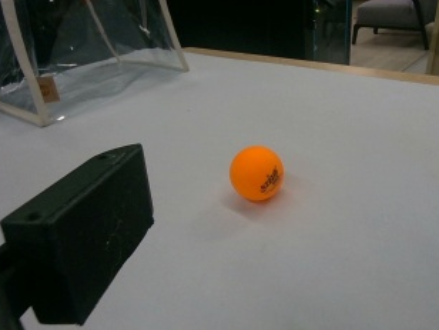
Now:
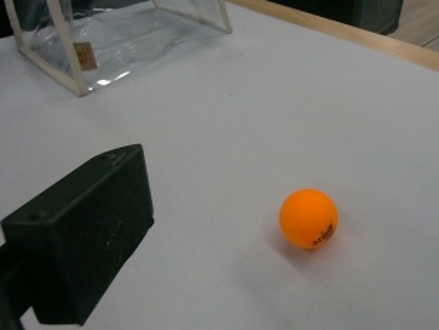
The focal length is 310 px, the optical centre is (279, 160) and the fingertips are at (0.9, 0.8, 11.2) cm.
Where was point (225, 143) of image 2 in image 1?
[183, 143]
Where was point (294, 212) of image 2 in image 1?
[241, 163]
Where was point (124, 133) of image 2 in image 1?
[88, 150]
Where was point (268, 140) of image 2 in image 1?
[223, 136]
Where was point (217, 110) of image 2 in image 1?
[175, 122]
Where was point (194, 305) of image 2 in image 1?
[152, 259]
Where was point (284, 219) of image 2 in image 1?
[233, 174]
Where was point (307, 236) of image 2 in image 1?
[254, 181]
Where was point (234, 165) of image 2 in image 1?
[191, 156]
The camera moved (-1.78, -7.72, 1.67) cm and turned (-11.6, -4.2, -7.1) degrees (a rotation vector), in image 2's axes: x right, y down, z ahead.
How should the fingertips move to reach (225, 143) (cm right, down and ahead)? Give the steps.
Match in image 1: (183, 143)
Lens distortion: small
With the camera's turn undone = (183, 143) rotated by (11.6, 4.2, 7.1) degrees = (211, 69)
Shift in y = 69 - 143 = -74 px
Pixels from centre = 69 - 160 = -91 px
Depth = (focal length × move down - pixels from centre × move ahead) / shift = (310 × (-7.72) - (-91) × 1.67) / (-74) = (-2393.2 - (-151.97)) / (-74) = -2241.23 / (-74) = 30.3 cm
Right of the camera = (x - centre x) × depth / focal length = (225 - 279) × 30.3 / 310 = -5.3 cm
Down from the camera = (y - centre y) × depth / focal length = (143 - 160) × 30.3 / 310 = -1.7 cm
From the fingertips = (right, down, depth) - fingertips = (-5.3, -1.7, 30.3) - (0.9, 0.8, 11.2) = (-6.2, -2.5, 19.1) cm
Would closing now pinch that exact spot? no
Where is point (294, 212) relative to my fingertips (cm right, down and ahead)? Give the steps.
Match in image 1: (241, 163)
Lens distortion: small
With the camera's turn undone = (241, 163) rotated by (11.6, 4.2, 7.1) degrees = (267, 96)
Shift in y = 96 - 212 = -116 px
Pixels from centre = 96 - 160 = -64 px
Depth = (focal length × move down - pixels from centre × move ahead) / shift = (310 × (-7.72) - (-64) × 1.67) / (-116) = (-2393.2 - (-106.88)) / (-116) = -2286.32 / (-116) = 19.7 cm
Right of the camera = (x - centre x) × depth / focal length = (294 - 279) × 19.7 / 310 = 1.0 cm
Down from the camera = (y - centre y) × depth / focal length = (212 - 160) × 19.7 / 310 = 3.3 cm
From the fingertips = (right, down, depth) - fingertips = (1.0, 3.3, 19.7) - (0.9, 0.8, 11.2) = (0.1, 2.5, 8.5) cm
Would closing now pinch that exact spot? no
